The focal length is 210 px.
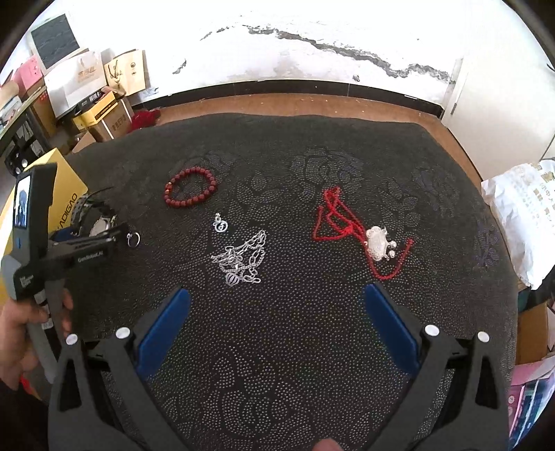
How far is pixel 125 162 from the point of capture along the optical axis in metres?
0.283

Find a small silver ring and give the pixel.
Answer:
(133,239)

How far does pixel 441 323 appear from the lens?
0.475ft

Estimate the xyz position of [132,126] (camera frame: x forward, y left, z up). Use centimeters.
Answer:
(110.8, 103.1, 71.1)

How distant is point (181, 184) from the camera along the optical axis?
0.798 feet

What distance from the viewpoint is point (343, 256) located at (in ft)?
0.616

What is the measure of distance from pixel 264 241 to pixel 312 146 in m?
0.152

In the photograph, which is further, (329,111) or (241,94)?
(241,94)

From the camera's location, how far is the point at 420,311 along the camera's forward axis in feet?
0.506

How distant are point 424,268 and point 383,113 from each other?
4.403 ft

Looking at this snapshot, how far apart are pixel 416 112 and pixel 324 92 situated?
72.7cm

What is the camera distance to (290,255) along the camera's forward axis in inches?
7.48

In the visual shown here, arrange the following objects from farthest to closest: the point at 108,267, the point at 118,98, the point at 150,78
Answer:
the point at 150,78 > the point at 118,98 > the point at 108,267

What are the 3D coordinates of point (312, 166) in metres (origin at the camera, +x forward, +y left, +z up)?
(0.247, -0.040, 0.074)

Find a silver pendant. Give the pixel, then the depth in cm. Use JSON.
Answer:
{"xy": [376, 239], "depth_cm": 18.3}

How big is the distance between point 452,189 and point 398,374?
0.254 metres

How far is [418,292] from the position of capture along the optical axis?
0.164m

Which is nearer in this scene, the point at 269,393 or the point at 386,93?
the point at 269,393

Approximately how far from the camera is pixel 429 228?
198 millimetres
